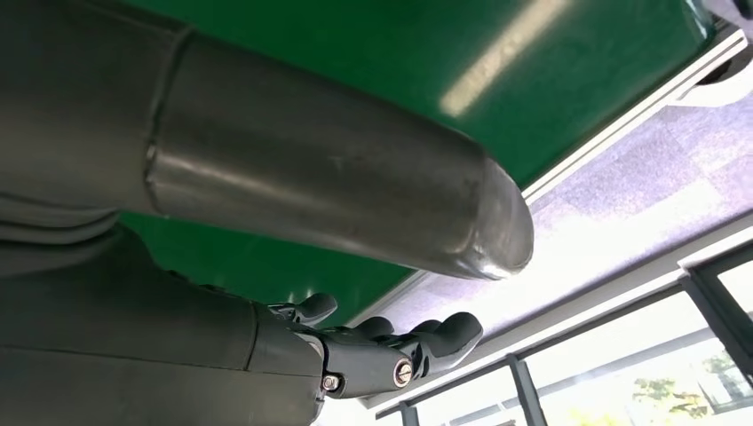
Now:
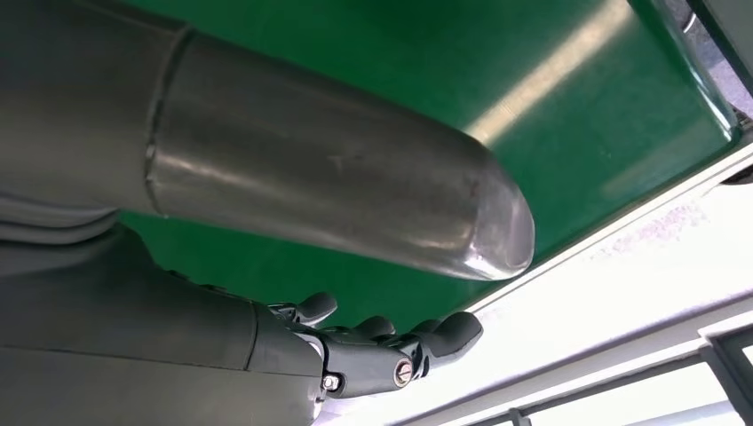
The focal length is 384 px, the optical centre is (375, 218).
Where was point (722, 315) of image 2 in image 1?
[698, 245]
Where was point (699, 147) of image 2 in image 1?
[678, 49]
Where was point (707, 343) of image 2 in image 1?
[685, 273]
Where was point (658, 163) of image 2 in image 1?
[641, 68]
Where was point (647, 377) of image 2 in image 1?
[633, 311]
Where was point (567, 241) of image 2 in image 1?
[561, 156]
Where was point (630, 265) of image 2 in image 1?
[614, 204]
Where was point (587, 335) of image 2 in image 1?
[576, 276]
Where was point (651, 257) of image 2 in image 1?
[633, 194]
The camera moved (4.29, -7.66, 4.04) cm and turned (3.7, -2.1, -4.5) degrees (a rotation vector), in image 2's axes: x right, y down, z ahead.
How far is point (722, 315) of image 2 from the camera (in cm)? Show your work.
Same point in image 1: (698, 245)
Lens distortion: small
Corrected for the turn = (698, 245) rotated by (-3.7, 2.1, 4.5) degrees = (722, 298)
Disparity in y = 298 - 315 = -17 px
Pixels from centre = 298 - 218 = 80 px
Depth = (focal length * move down - pixels from centre * move ahead) / disparity = (384 * (-7.66) - 80 * 4.04) / (-17) = (-2941.44 - 323.2) / (-17) = -3264.64 / (-17) = 192.0 cm
